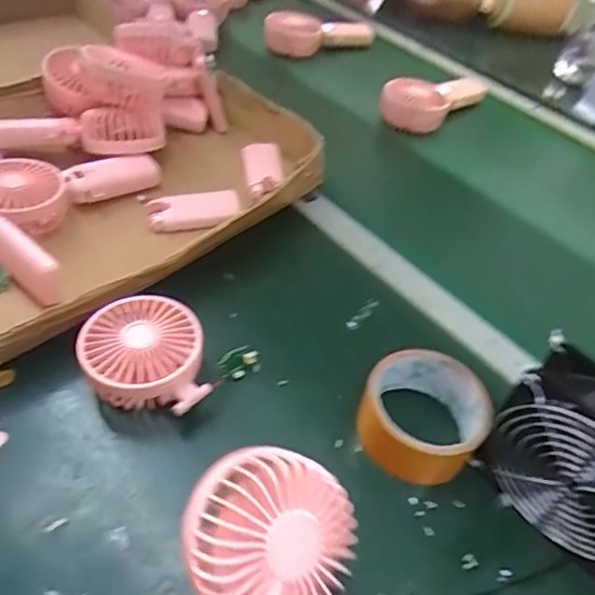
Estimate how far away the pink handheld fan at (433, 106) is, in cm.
77.9
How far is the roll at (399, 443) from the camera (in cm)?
41.7
